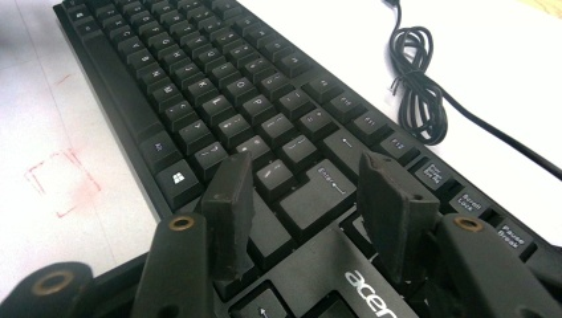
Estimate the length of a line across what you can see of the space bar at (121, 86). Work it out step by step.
Actual span ≈ 1.5 cm
Opposite edges: (111, 93), (132, 80)
Span in the image = sqrt((132 - 111)^2 + (93 - 80)^2) = 25 px
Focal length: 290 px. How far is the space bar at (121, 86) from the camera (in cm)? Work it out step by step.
Depth = focal length * actual span / span in the image = 290 * 1.5 / 25 = 17.4 cm
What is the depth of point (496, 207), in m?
0.127
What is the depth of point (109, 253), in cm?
13.7
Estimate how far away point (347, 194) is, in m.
0.131
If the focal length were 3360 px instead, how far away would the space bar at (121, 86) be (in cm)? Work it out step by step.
Depth = focal length * actual span / span in the image = 3360 * 1.5 / 25 = 201.6 cm
